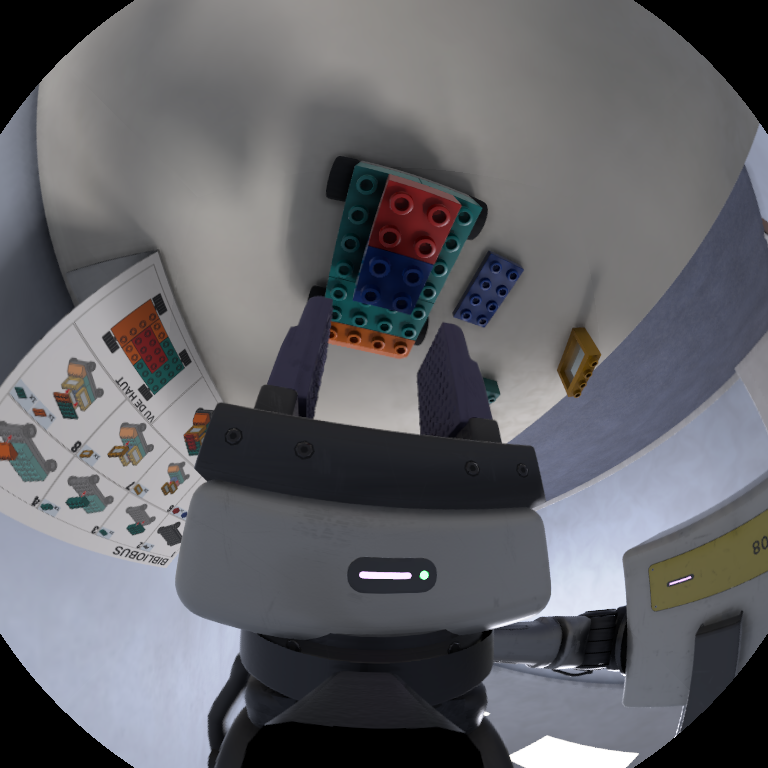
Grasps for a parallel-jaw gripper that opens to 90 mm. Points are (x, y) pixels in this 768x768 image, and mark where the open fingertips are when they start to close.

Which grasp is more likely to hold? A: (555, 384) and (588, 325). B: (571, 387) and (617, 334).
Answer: A

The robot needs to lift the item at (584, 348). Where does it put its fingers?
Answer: [[544, 368], [601, 346]]

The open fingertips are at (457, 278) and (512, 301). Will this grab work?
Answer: Yes

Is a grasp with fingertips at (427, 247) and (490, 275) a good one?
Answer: No

